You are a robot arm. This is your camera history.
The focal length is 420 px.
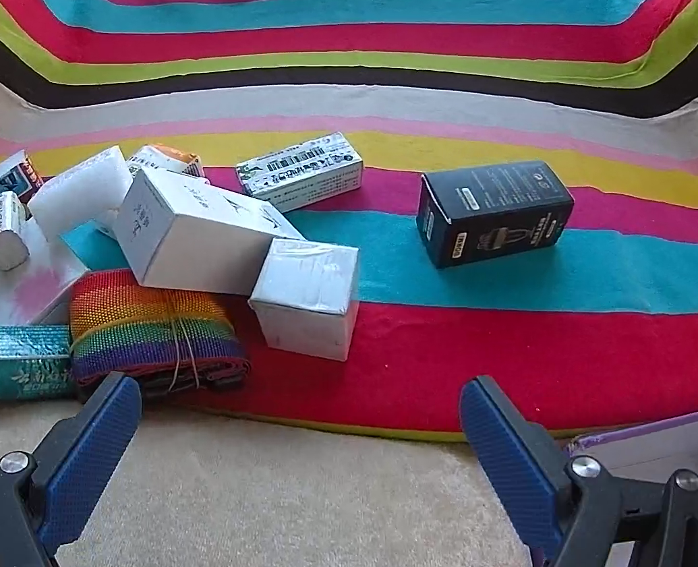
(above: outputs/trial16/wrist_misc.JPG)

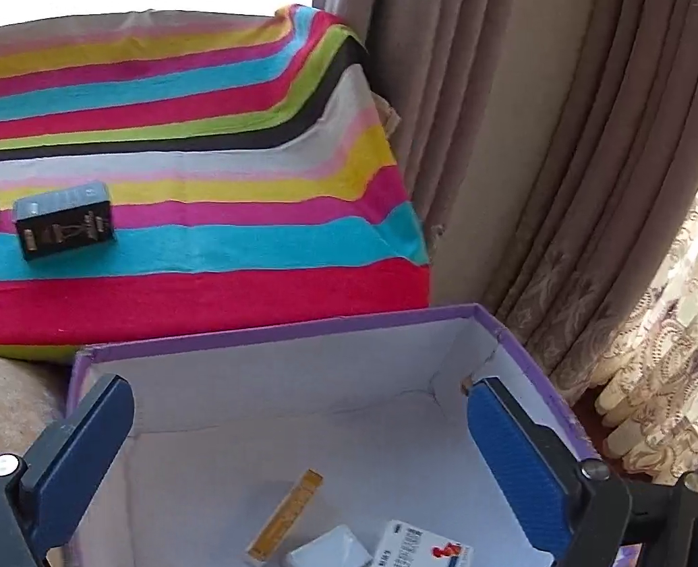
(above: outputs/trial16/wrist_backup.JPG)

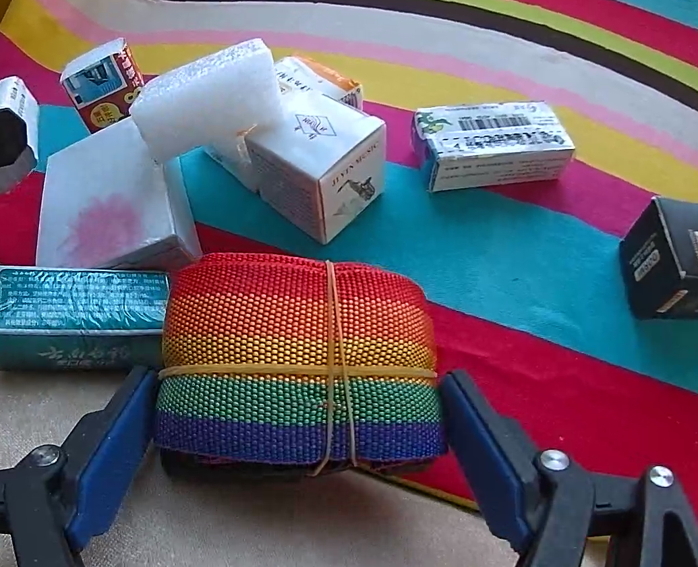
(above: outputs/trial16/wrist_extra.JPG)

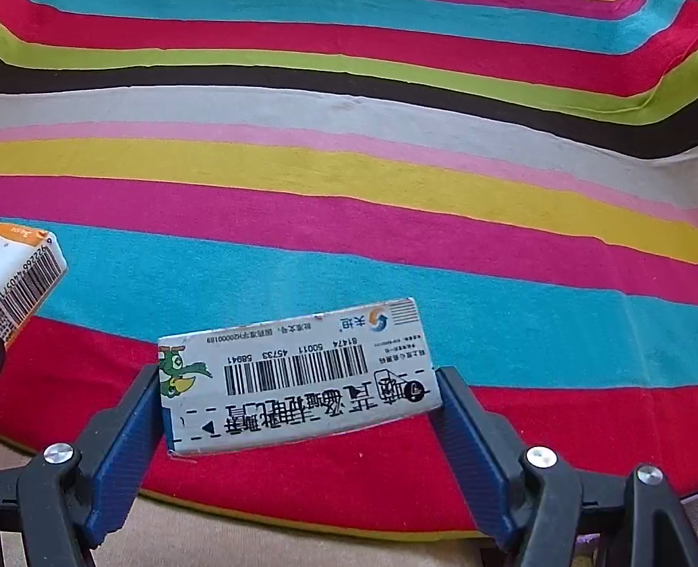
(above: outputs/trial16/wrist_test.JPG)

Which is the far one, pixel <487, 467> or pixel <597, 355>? pixel <597, 355>
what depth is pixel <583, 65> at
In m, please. 0.364 metres
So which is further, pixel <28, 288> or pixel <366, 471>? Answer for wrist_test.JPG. pixel <366, 471>
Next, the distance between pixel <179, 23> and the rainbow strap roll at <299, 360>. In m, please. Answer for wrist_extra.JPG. 0.341 metres
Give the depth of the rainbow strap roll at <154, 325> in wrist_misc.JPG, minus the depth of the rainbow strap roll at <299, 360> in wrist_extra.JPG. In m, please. 0.062 metres
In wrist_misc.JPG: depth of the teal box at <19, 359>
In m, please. 0.133 metres
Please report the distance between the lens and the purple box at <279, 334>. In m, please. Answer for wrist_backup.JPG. 0.267 metres
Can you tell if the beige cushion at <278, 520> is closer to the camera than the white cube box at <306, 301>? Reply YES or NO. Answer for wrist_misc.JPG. YES
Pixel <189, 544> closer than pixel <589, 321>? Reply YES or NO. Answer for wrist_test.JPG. YES
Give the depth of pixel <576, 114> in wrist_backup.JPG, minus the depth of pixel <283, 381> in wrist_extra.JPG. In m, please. 0.638 metres
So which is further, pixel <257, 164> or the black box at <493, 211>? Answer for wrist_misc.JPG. pixel <257, 164>
